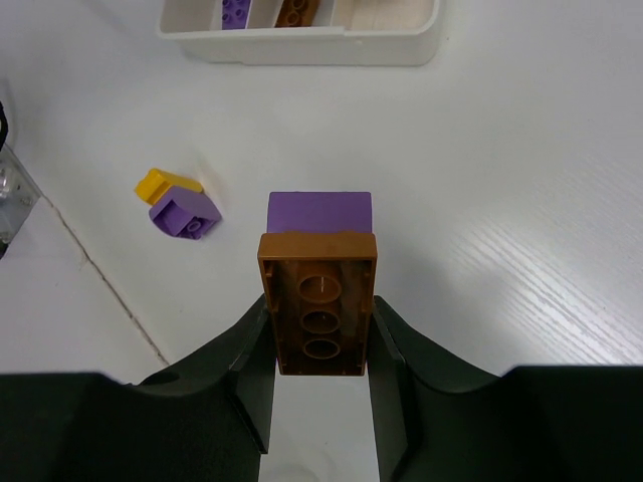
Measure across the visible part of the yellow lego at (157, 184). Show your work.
Physical span ≈ 5.0 cm
Edges: (135, 191), (186, 177)
Span in pixels = √((186 - 135)² + (191 - 177)²) = 53 px
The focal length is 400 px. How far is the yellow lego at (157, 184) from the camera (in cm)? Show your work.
Depth = focal length · physical span / span in pixels = 400 · 5.0 / 53 = 37.7 cm
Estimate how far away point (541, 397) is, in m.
0.035
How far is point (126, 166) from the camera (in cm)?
46.0
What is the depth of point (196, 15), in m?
0.411
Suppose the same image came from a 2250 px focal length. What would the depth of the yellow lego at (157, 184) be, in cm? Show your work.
Depth = focal length · physical span / span in pixels = 2250 · 5.0 / 53 = 212.3 cm
